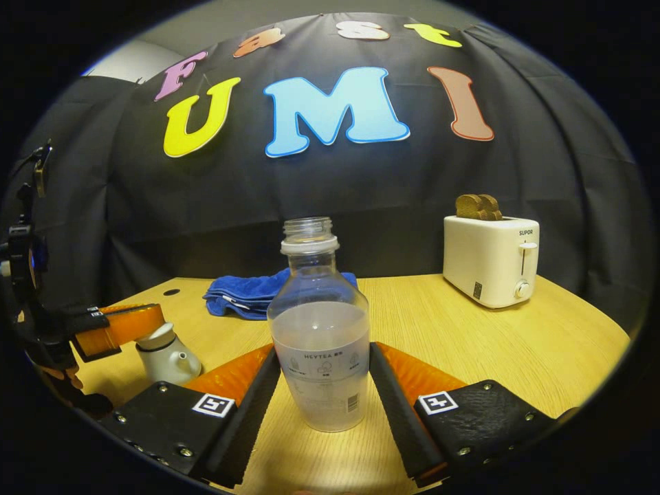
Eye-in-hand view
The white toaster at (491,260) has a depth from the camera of 26 cm.
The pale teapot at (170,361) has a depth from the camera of 15 cm.
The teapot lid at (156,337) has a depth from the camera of 14 cm.
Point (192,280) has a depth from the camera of 60 cm.
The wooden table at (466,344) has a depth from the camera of 21 cm.
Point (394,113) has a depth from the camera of 41 cm.
